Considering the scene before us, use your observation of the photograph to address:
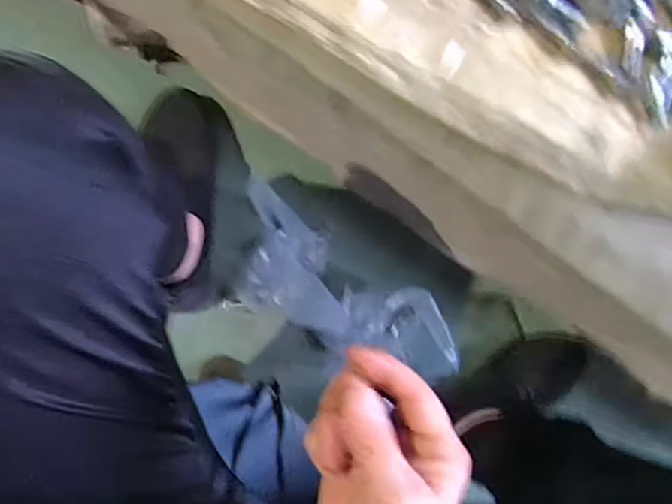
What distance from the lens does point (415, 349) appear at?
0.633 meters

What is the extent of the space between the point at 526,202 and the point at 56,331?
32.6 cm

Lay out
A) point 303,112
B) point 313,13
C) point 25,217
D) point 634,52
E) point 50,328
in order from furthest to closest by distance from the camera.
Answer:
1. point 303,112
2. point 634,52
3. point 313,13
4. point 50,328
5. point 25,217

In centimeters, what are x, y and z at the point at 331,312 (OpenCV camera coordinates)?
(-0.8, 7.2, 65.7)

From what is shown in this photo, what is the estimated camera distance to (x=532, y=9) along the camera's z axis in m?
0.416

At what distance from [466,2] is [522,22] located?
42 millimetres

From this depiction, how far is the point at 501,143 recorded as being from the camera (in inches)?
15.85

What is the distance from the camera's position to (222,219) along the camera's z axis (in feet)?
2.191

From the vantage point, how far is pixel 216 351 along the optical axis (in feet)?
2.280

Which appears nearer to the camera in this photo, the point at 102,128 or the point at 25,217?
the point at 25,217

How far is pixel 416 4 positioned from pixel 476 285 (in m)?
0.384

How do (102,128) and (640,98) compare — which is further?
(640,98)

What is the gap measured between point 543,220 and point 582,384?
0.373 metres

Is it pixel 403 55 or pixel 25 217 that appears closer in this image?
pixel 25 217

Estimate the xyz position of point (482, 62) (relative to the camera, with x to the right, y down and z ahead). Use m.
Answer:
(0.094, -0.122, 0.405)

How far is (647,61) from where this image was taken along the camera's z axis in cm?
42.6

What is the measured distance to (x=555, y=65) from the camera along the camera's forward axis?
16.59 inches

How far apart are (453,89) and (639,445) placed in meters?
0.653

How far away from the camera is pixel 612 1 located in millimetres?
424

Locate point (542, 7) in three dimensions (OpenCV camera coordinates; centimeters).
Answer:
(13.5, -16.0, 41.8)

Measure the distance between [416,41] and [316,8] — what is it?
6.7 cm

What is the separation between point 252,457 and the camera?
1.444 ft

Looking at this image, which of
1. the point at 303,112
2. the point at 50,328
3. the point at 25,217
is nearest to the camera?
the point at 25,217
